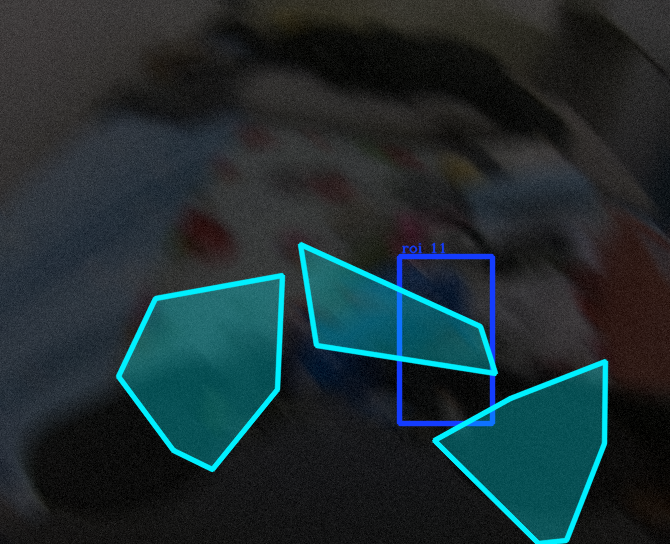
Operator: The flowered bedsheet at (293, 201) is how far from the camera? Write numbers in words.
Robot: thirty-nine centimetres
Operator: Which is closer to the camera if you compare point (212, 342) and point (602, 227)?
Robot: point (212, 342)
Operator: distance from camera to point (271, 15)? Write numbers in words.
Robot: one hundred thirty-four centimetres
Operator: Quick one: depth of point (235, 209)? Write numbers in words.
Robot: thirty-five centimetres
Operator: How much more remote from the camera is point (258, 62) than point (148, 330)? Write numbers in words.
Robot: fifty-two centimetres
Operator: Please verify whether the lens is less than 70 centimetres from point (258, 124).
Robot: yes
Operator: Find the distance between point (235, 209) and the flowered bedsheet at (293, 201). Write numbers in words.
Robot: seven centimetres
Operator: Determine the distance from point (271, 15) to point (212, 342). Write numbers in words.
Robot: one hundred eighty-six centimetres
